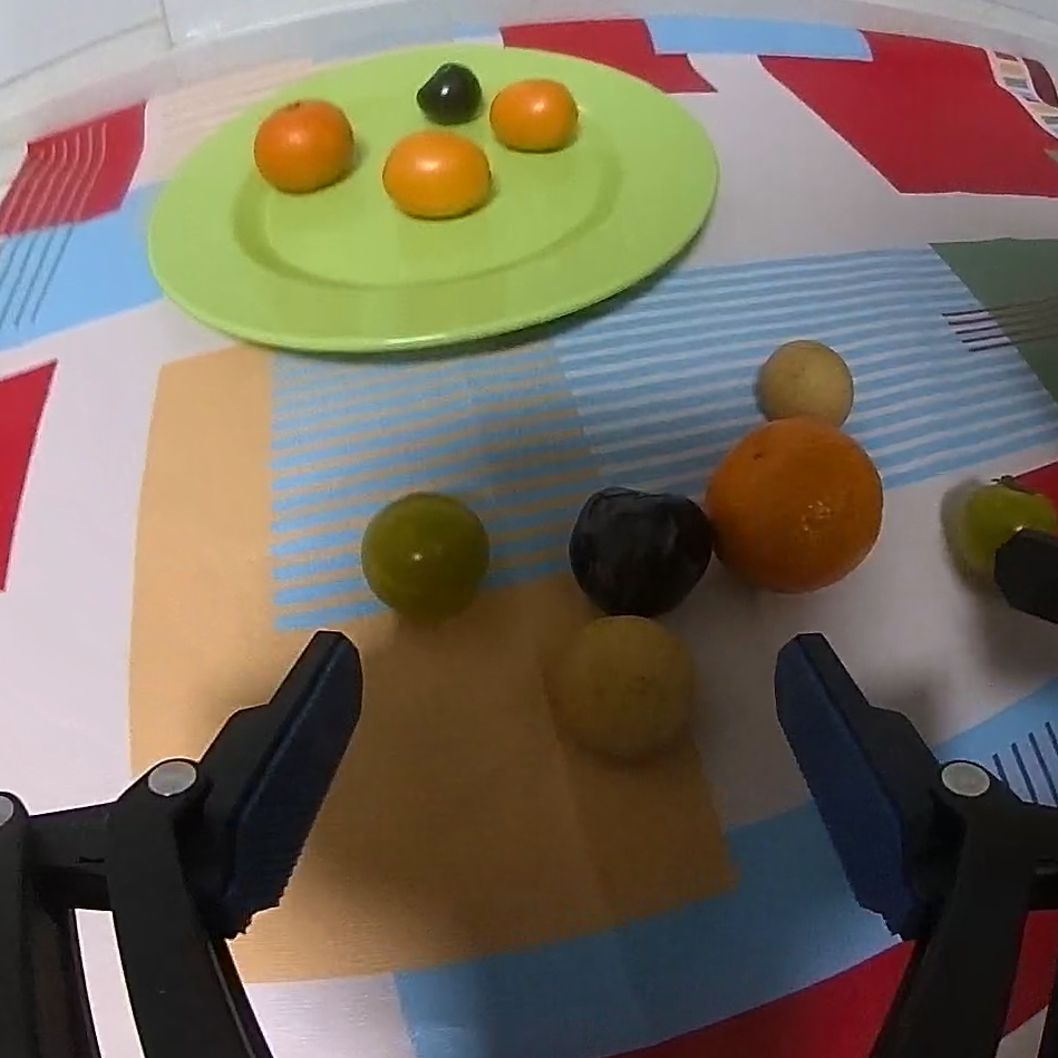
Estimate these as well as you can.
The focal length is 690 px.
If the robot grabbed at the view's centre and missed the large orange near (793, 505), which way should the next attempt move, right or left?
right

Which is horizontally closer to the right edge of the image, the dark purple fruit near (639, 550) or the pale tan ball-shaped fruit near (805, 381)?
the pale tan ball-shaped fruit

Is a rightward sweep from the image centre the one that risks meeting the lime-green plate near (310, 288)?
no

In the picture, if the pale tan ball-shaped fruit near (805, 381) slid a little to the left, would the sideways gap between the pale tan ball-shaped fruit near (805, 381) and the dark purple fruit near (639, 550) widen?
no

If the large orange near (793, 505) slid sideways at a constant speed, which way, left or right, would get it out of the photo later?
left

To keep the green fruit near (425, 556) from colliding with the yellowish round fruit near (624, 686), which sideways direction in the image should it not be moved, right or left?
right

